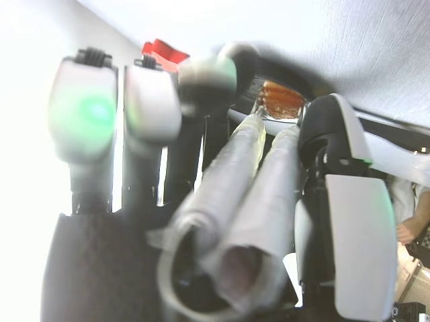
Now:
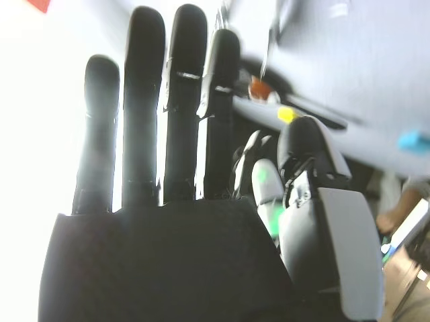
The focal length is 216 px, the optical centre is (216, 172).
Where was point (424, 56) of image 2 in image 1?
out of view
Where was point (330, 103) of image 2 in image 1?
[410, 126]
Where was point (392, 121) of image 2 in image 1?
out of view
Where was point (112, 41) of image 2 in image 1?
[36, 44]
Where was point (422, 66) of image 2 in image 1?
out of view
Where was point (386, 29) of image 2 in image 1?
out of view
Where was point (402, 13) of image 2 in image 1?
out of view
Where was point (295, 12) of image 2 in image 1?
out of view
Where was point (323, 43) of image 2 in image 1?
out of view
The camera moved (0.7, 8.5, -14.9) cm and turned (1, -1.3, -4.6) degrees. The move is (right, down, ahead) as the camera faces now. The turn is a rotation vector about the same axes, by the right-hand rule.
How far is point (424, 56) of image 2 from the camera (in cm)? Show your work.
Same point in image 1: out of view, so can't triangulate
Depth by eye ~ 16.5 cm
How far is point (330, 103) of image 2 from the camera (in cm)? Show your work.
Same point in image 1: (410, 126)
Lens distortion: too large to triangulate
Depth by eye ~ 33.5 cm
